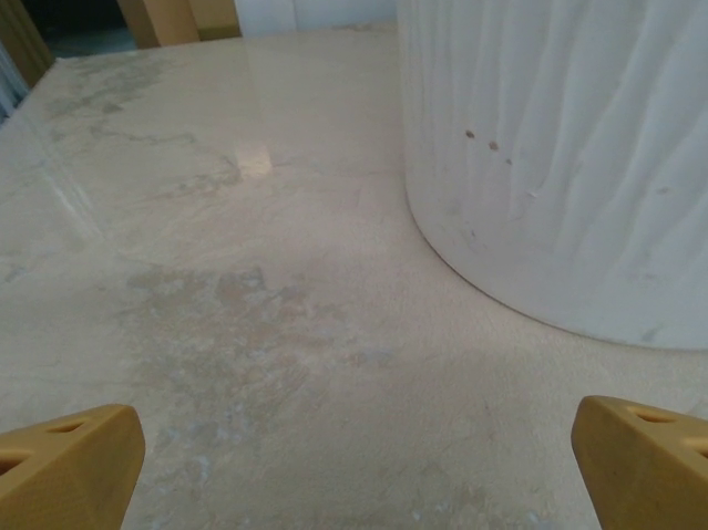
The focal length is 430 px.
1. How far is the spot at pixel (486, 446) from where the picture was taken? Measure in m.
0.160 m.
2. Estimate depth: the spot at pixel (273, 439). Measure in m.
0.167 m.
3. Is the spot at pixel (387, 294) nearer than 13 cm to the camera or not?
No.
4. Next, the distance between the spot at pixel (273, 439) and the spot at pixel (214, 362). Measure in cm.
4.7 cm.
